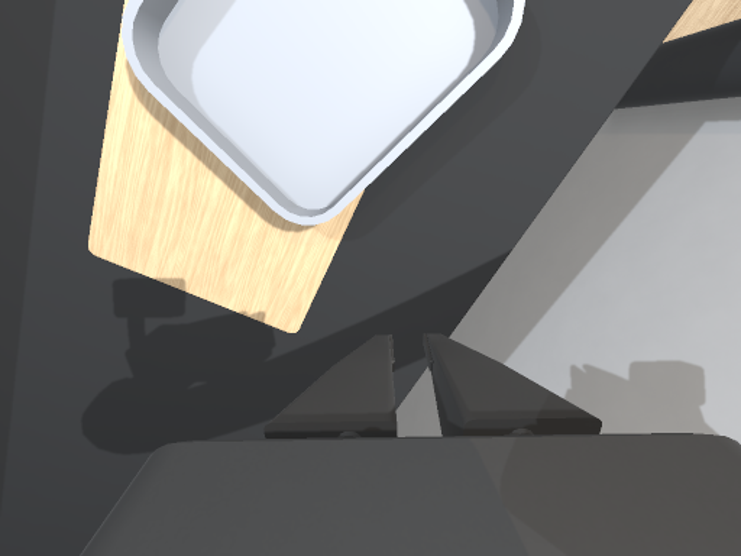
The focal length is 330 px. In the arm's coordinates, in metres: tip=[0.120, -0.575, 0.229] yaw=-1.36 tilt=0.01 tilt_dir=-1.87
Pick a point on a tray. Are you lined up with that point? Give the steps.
Tray: pixel (313, 83)
Spot straight below the gripper: (386, 211)
Error right in the picture ≈ -0.062 m
Error up in the picture ≈ 0.116 m
Picture right, in the arm's axes = (cos(yaw), sin(yaw)) = (cos(-1.36), sin(-1.36)) = (0.209, -0.978)
Picture up, in the arm's axes = (-sin(yaw), cos(yaw)) = (0.978, 0.209)
Move = error right × picture right + error up × picture up = -0.062 × (0.209, -0.978) + 0.116 × (0.978, 0.209) = (0.100, 0.085) m
New position = tip + move = (0.120, -0.575) + (0.100, 0.085) = (0.220, -0.490) m
Length of the move = √(0.100² + 0.085²) = 0.131 m
Lined up (within 0.02 m)? 0.131 ≥ 0.02, so no
